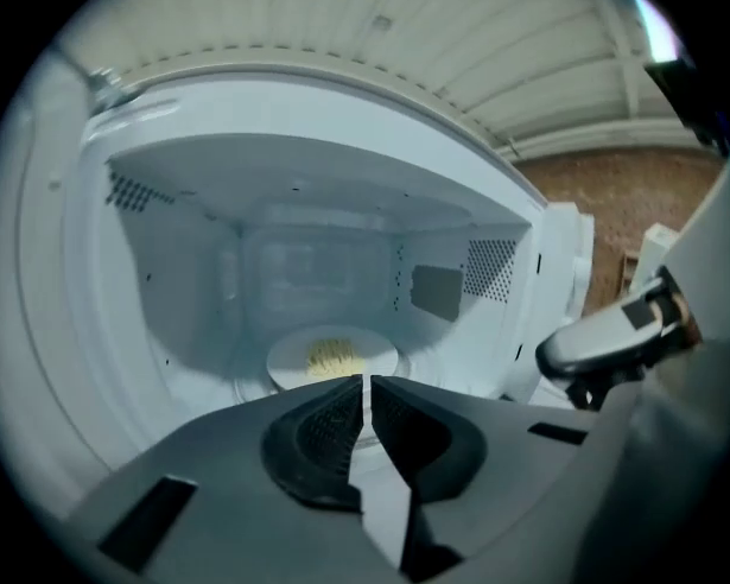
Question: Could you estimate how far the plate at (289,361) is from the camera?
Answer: 17.9 cm, roughly.

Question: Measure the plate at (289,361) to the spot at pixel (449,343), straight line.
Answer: 20.3 cm or so.

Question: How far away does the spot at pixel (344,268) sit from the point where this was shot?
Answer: Estimated at 33.4 cm.

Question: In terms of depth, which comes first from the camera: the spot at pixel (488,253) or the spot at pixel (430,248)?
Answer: The spot at pixel (488,253).

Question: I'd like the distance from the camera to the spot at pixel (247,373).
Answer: Somewhere near 16.9 cm.

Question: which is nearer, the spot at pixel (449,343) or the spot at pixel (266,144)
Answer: The spot at pixel (266,144) is nearer.

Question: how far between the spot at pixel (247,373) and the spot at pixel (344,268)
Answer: It comes to 23.2 cm.

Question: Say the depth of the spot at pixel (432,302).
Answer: About 25.8 cm.

